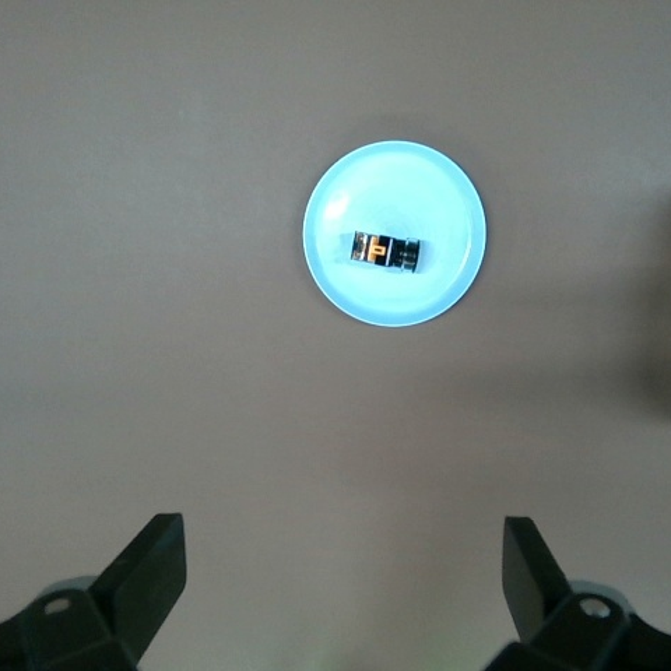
the blue plate_width - 19 cm.
